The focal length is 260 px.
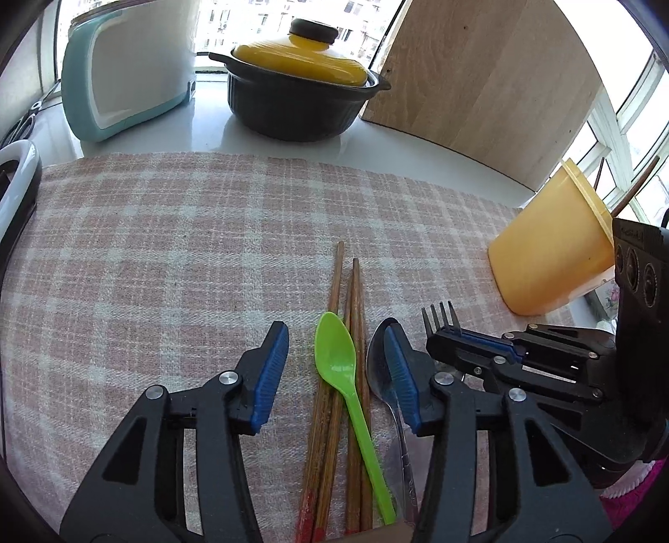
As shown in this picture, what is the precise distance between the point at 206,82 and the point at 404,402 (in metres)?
0.42

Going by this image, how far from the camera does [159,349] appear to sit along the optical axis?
10.8 centimetres

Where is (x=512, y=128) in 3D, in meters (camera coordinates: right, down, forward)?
(0.342, -0.261, 0.355)

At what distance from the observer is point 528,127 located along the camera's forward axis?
35.4 cm

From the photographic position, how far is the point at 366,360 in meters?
0.14

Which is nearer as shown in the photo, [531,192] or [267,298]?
[267,298]

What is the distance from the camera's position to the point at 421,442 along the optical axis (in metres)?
0.12

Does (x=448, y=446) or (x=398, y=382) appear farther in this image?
(x=398, y=382)

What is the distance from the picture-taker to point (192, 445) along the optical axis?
0.09 meters

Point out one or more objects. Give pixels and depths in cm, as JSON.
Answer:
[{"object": "green plastic spoon", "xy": [341, 368], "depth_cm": 12.9}, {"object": "yellow cup", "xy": [548, 251], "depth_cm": 16.7}, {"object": "checked cloth", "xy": [167, 251], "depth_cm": 13.7}]

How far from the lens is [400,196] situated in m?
0.24

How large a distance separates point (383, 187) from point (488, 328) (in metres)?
0.17

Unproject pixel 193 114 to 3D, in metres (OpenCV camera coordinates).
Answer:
(-0.158, -0.167, 0.220)

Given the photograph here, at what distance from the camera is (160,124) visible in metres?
0.20

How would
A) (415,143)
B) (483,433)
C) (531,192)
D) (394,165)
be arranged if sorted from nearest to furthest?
(483,433) < (394,165) < (415,143) < (531,192)

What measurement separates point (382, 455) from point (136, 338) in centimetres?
15.3

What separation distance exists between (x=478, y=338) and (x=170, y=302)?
0.583 ft

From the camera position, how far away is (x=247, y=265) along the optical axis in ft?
0.50
